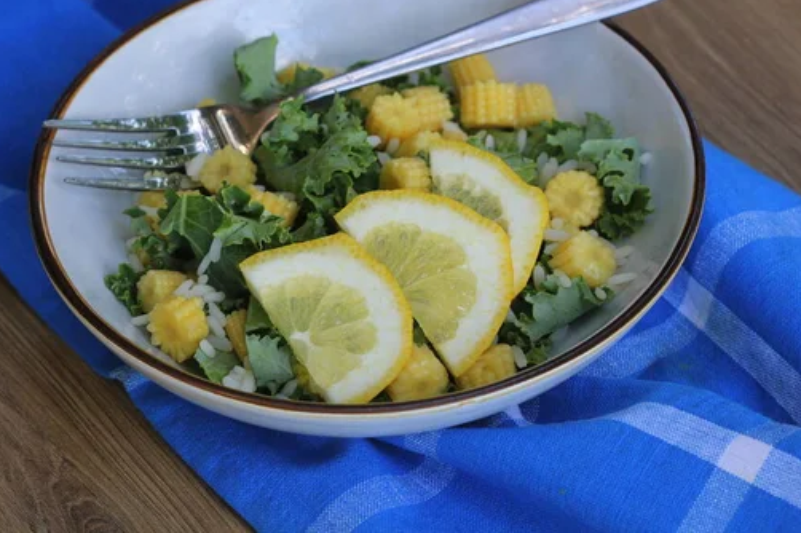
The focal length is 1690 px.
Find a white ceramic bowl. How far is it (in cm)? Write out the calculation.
Location: (342, 39)
Endpoints: (35, 163), (696, 139)
Apparent size = √((696 - 35)² + (163 - 139)²) = 661 px
Real size ≈ 20.3 cm
Depth = focal length · real size / apparent size = 1690 · 20.3 / 661 = 51.9 cm
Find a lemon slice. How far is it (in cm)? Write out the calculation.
Location: (439, 265)
Endpoints: (378, 192), (495, 334)
Apparent size = √((495 - 378)² + (334 - 192)²) = 184 px
Real size ≈ 4.9 cm
Depth = focal length · real size / apparent size = 1690 · 4.9 / 184 = 45.0 cm
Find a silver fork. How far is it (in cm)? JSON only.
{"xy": [414, 59], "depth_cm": 51.0}
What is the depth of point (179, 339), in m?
0.452
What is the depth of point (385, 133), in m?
0.501
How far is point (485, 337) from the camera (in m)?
0.445
